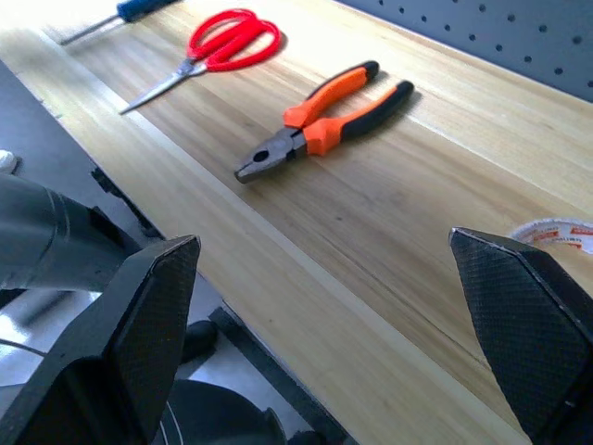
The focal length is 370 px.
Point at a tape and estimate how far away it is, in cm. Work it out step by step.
Pixel: (556, 233)
Edges: (551, 243), (555, 218)
Apparent span = sqrt((555 - 551)^2 + (243 - 218)^2) = 25 px
Physical span ≈ 1.5 cm
Depth = focal length * physical span / apparent span = 370 * 1.5 / 25 = 22.2 cm
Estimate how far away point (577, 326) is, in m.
0.061
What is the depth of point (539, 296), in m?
0.068
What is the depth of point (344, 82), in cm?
29.2
